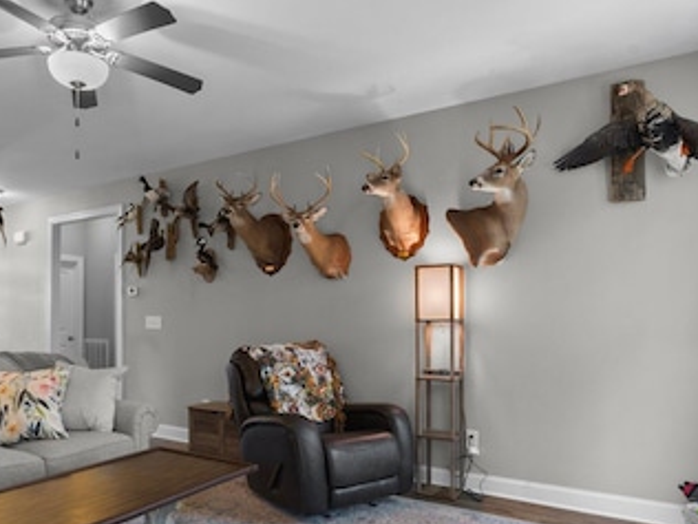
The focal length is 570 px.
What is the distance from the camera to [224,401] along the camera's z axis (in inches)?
175

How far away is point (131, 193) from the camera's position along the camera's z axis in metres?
5.22

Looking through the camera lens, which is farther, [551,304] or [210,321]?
[210,321]

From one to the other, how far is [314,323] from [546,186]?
1756 mm

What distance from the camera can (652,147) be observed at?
3295 millimetres

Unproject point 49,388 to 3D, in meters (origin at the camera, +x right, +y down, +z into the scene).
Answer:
(-1.67, 0.70, 2.85)

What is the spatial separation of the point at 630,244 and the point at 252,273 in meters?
2.55

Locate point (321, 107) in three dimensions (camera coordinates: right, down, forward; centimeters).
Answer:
(-23, -99, 390)

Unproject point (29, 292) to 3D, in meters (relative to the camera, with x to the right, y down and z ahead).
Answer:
(-3.54, 0.34, 5.74)

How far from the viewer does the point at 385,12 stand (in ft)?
9.31

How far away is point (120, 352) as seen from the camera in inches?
200

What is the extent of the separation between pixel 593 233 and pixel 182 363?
10.7 feet

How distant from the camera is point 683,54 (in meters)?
3.47

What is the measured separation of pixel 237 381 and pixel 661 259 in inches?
94.3

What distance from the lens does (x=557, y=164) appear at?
3571 mm

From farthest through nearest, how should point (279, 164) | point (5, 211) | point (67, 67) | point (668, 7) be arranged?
point (5, 211) > point (279, 164) > point (668, 7) > point (67, 67)

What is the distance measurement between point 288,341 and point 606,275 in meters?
2.14

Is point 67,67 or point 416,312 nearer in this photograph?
point 67,67

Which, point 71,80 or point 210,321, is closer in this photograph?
point 71,80

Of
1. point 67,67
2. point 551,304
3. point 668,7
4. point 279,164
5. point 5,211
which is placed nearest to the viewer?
point 67,67

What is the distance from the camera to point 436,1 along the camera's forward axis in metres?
2.78

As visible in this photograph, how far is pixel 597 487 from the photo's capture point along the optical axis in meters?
3.36

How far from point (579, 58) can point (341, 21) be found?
137 cm
